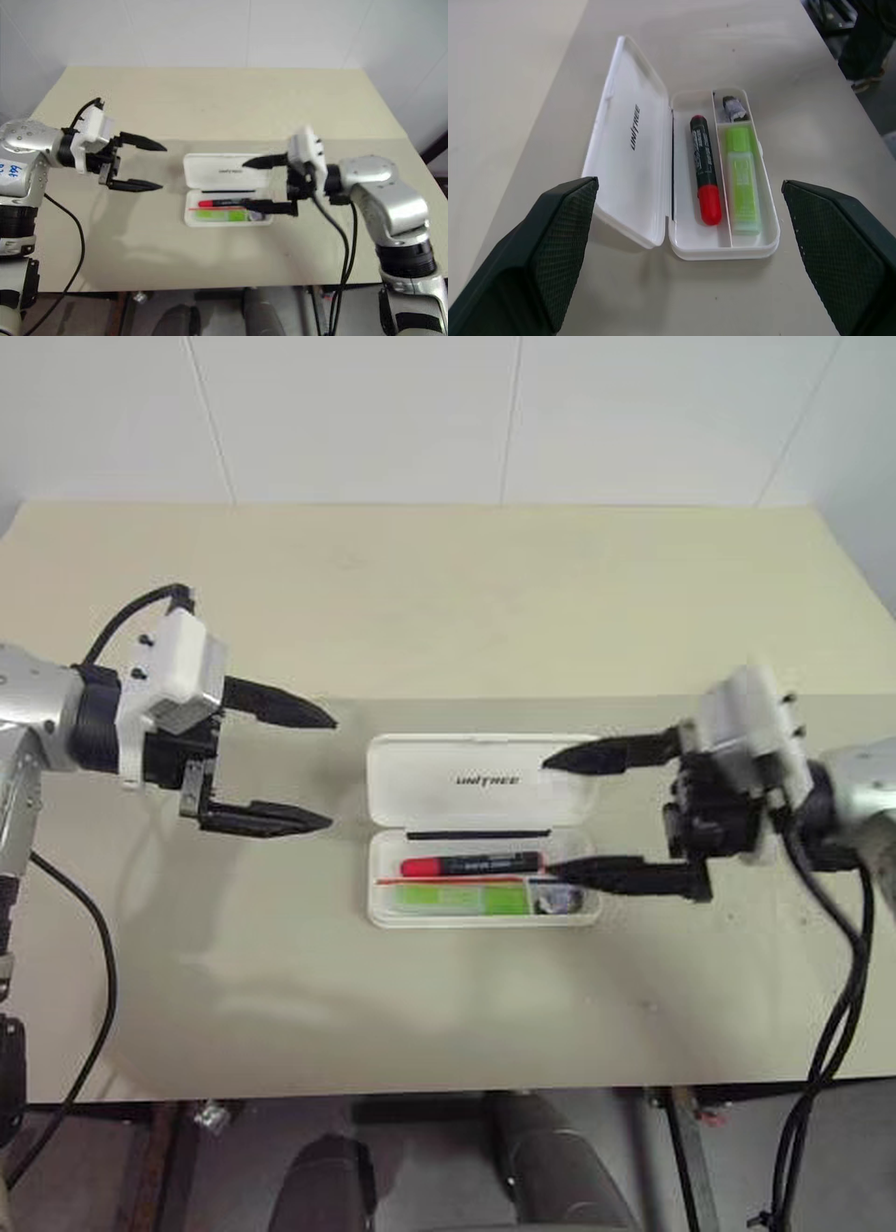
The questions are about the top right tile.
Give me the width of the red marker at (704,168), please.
0.016 metres.
